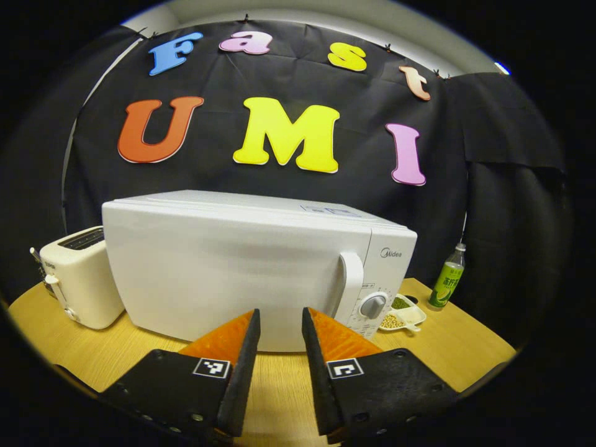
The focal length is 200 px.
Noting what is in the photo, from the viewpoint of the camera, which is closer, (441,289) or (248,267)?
(248,267)

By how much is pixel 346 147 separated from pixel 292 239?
1.848 ft

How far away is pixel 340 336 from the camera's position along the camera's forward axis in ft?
0.32

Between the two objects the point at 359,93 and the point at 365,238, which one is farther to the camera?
the point at 359,93

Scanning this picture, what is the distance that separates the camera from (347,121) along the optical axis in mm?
611

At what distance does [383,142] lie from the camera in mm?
632

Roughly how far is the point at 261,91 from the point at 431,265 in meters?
1.01

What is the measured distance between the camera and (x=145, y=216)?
15.9 centimetres

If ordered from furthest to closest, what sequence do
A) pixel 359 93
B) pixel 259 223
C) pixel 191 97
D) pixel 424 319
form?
1. pixel 359 93
2. pixel 191 97
3. pixel 424 319
4. pixel 259 223

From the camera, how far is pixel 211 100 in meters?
0.49

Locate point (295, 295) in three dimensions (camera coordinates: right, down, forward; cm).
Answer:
(-0.2, 8.8, 20.3)

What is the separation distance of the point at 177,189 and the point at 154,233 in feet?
1.43

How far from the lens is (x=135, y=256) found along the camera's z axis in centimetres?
16.6

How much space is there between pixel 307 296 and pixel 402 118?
2.762 feet

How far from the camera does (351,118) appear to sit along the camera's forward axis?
0.61 meters

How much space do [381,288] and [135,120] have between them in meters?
0.84

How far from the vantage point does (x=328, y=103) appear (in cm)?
59.4

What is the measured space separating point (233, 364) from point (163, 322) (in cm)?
22.3

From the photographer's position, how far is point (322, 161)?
0.61m

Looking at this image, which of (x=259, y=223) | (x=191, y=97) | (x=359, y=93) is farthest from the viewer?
(x=359, y=93)

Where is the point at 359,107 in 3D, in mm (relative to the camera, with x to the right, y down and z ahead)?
(241, -499, 612)

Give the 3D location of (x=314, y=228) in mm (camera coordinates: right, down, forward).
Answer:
(16, 5, 186)

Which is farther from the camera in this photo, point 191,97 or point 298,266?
point 191,97
